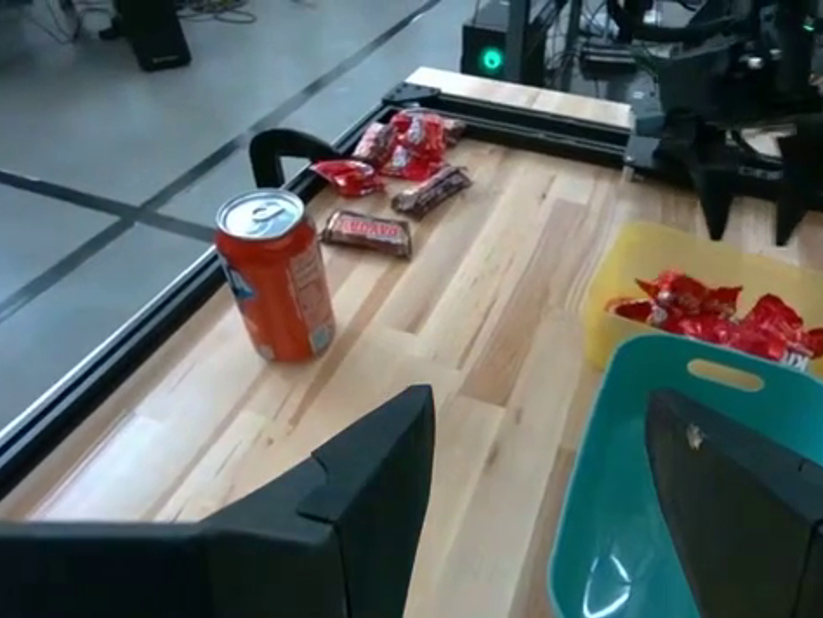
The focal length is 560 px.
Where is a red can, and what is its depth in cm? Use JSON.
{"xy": [269, 250], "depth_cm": 35.9}
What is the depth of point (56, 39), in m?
3.144
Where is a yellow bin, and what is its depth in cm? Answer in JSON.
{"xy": [651, 249], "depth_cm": 48.6}
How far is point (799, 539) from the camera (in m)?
0.061
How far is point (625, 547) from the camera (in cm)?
34.4
